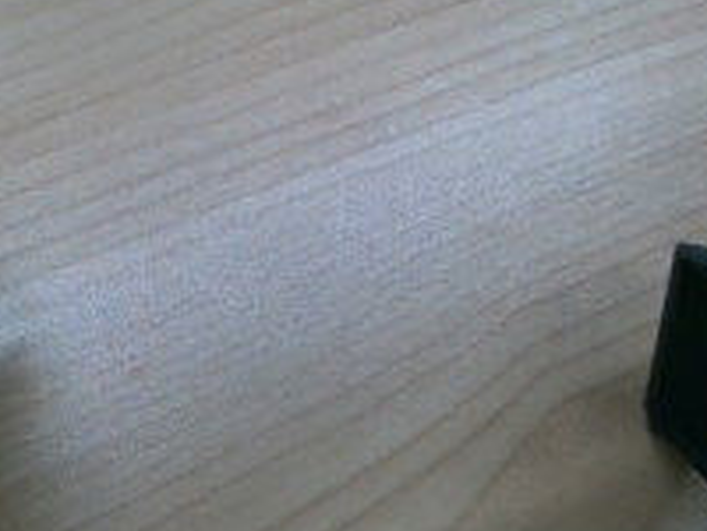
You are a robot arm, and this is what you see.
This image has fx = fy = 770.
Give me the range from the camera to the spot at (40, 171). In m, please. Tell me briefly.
Somewhere near 0.110 m.
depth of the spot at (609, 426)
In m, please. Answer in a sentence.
The camera is 0.107 m from the spot at (609, 426).
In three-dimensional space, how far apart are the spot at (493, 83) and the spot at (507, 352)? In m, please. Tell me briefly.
About 0.046 m, straight-line.
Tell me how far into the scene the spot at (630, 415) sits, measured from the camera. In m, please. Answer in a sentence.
I'd estimate 0.108 m.
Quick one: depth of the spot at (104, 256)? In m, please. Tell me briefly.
0.106 m, roughly.
